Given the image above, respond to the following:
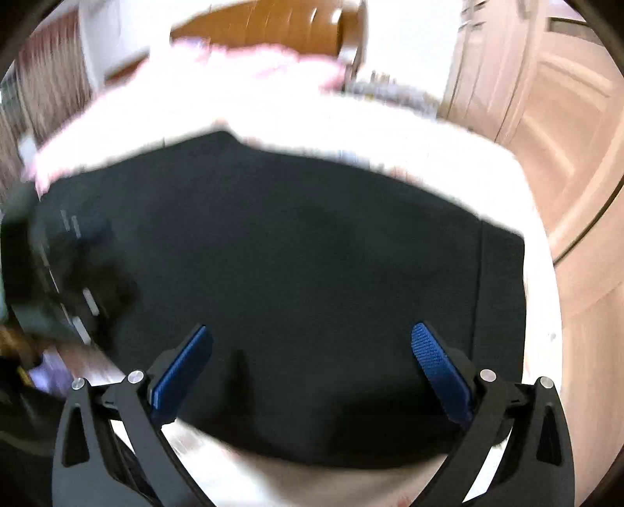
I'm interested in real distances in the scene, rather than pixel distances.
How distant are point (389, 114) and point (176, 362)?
0.43m

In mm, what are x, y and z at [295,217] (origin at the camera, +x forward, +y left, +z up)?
(180, 14, 30)

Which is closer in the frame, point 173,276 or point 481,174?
point 173,276

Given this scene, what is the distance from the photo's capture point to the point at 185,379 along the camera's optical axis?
0.249ft

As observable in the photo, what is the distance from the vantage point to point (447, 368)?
7.4 centimetres

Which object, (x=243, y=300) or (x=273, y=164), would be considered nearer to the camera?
(x=243, y=300)

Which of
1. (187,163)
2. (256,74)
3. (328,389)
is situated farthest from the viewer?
(256,74)

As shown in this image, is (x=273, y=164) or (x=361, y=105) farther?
(x=361, y=105)

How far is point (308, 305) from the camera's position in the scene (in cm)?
14.3

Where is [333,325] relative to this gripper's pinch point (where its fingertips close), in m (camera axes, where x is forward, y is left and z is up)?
(0.006, -0.010, -0.003)

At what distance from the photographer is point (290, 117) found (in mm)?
332

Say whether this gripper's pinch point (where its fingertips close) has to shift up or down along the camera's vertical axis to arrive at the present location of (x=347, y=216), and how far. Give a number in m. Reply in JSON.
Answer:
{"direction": "up", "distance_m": 0.067}

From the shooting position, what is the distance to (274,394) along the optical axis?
11.5 centimetres

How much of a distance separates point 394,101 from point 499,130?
0.88 metres

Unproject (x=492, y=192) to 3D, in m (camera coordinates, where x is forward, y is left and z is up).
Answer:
(0.240, -0.231, 0.083)

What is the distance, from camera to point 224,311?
14.3 cm

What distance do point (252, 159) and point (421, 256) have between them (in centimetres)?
17.8

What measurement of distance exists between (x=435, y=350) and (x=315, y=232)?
0.373 ft

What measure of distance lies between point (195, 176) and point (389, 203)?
0.19 m

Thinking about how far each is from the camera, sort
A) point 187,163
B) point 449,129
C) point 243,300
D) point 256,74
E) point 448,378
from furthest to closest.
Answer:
1. point 256,74
2. point 449,129
3. point 187,163
4. point 243,300
5. point 448,378

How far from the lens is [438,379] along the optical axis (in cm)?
8.0

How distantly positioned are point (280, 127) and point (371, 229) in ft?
0.78

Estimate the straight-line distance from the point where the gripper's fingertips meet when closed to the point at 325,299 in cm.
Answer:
2.0

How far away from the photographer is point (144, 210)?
19.8 cm

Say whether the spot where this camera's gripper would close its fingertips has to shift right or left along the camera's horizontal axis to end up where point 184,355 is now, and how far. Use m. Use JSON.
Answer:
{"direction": "left", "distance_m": 0.052}

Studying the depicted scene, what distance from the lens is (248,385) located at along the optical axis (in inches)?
4.62

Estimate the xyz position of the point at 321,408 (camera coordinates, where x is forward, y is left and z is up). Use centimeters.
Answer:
(10.8, -0.4, -7.9)
